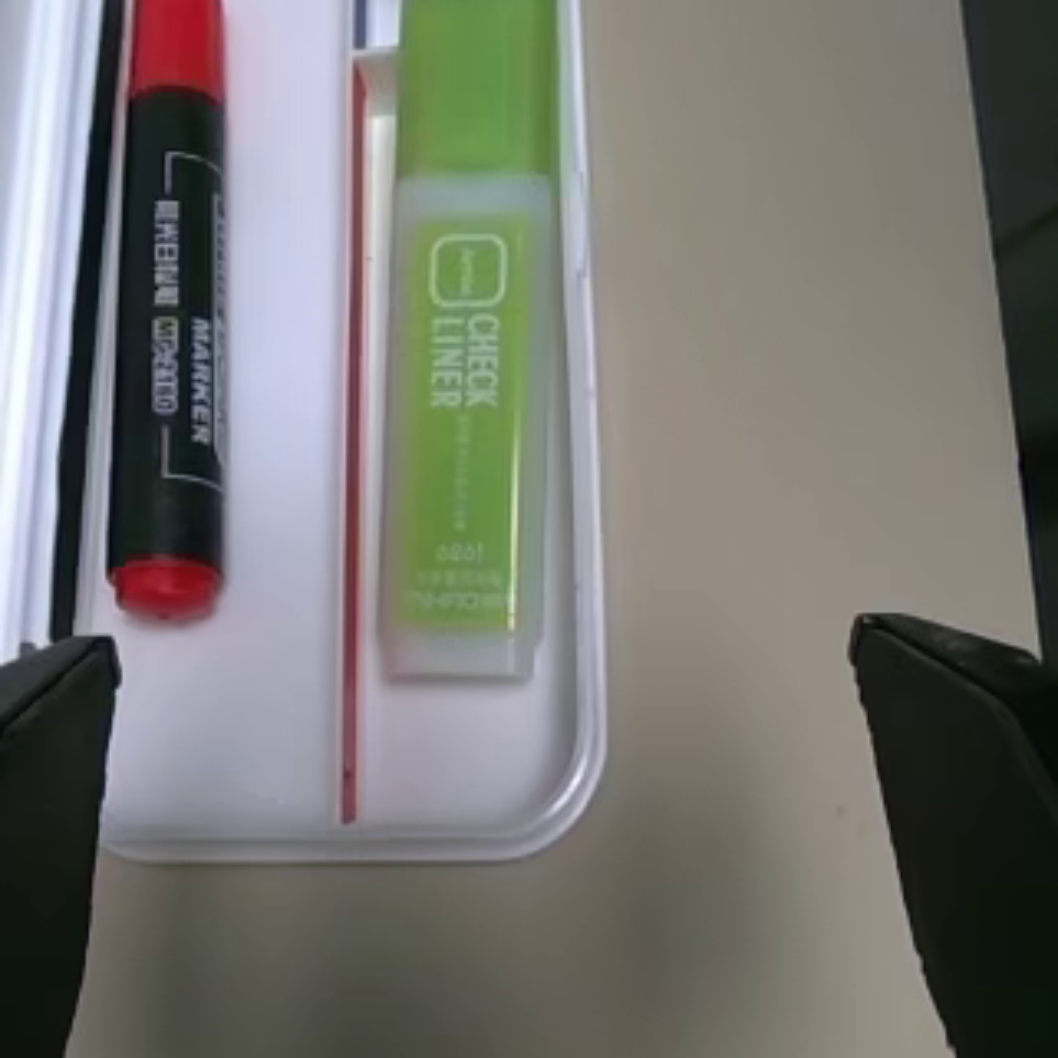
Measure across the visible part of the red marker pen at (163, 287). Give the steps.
True span ~ 1.7 cm
Endpoints: (118, 287), (221, 289)
Span in pixels = sqrt((221 - 118)**2 + (289 - 287)**2) = 103 px
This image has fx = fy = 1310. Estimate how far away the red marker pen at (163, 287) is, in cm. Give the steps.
Depth = focal length * true span / span in pixels = 1310 * 1.7 / 103 = 21.6 cm
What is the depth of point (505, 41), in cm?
20.7
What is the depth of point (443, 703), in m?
0.203
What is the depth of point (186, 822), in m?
0.203
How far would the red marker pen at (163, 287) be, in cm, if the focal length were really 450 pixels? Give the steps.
Depth = focal length * true span / span in pixels = 450 * 1.7 / 103 = 7.4 cm
